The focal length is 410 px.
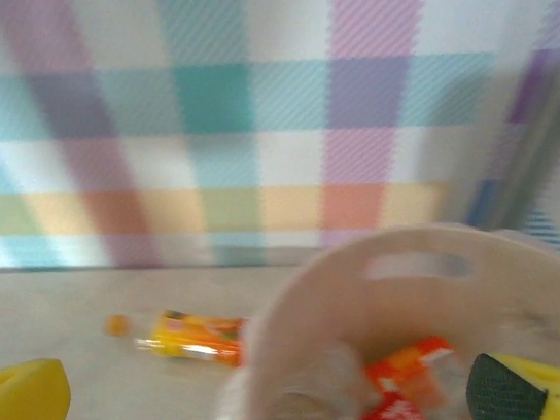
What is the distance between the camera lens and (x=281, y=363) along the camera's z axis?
27.3 cm

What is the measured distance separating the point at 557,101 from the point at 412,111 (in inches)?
5.88

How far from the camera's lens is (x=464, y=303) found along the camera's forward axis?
341 mm

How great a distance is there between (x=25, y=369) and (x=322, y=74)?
431 millimetres

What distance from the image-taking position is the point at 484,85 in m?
0.467

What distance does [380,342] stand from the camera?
383 millimetres

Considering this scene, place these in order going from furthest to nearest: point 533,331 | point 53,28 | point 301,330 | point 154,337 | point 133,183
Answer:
point 133,183 → point 154,337 → point 53,28 → point 533,331 → point 301,330

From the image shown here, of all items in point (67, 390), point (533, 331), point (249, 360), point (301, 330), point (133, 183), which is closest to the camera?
point (67, 390)

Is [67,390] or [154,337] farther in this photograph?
[154,337]

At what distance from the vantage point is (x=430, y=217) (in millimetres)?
606

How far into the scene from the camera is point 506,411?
80 mm

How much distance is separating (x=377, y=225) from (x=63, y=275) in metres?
0.525

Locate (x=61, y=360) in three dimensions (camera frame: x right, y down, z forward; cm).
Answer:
(-31.3, 21.6, 55.3)

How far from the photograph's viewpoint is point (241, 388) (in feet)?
0.734

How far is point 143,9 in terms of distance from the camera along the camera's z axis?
0.408 metres

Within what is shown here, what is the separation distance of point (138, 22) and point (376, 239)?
0.325m

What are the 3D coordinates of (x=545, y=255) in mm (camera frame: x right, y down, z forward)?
(186, 32, 289)

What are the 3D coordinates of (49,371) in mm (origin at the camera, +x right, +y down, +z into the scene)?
(-49, 35, 83)

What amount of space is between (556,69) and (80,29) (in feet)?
1.652

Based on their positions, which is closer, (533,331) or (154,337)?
(533,331)

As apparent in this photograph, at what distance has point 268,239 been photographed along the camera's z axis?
63.5 cm

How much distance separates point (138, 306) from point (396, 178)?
0.430 metres

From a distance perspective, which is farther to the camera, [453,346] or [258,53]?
[258,53]
